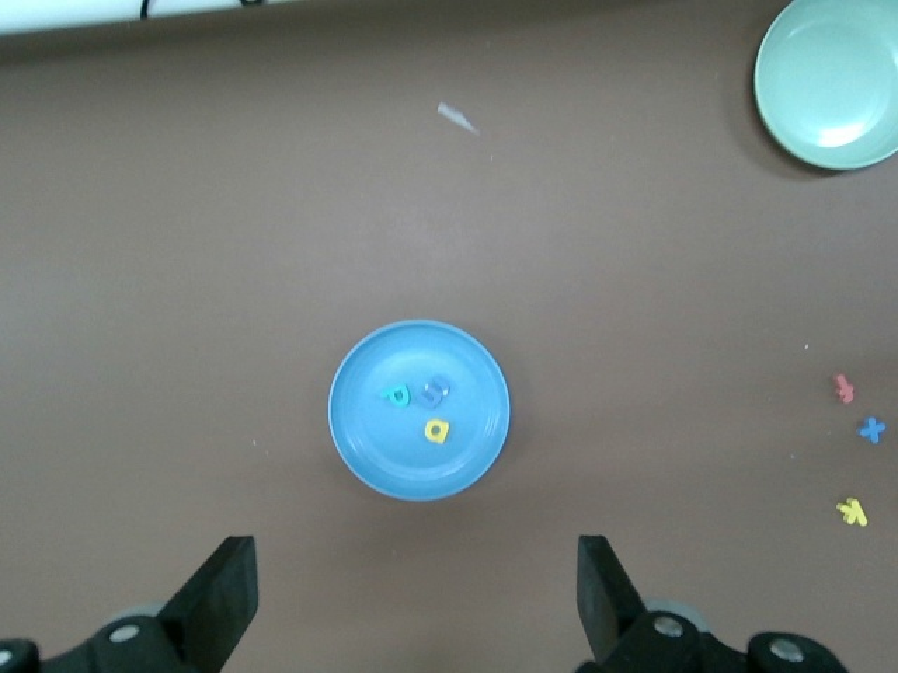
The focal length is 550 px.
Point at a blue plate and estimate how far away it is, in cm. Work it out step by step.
Pixel: (418, 407)
Endpoints: (329, 410), (510, 410)
Apparent span = 510 - 329 = 181 px
Real span ~ 19.8 cm
Depth = focal length * real span / apparent span = 550 * 19.8 / 181 = 60.2 cm
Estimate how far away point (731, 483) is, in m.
0.624
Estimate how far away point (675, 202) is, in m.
0.609
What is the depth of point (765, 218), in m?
0.611
